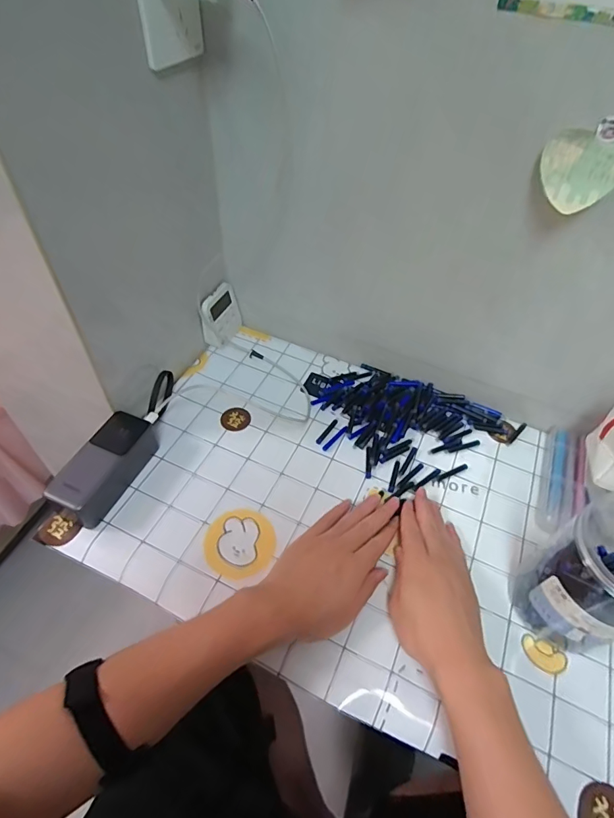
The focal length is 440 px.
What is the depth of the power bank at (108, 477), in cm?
51.5
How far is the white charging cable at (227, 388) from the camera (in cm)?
62.3
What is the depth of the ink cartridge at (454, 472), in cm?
56.4
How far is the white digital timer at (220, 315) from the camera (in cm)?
68.2
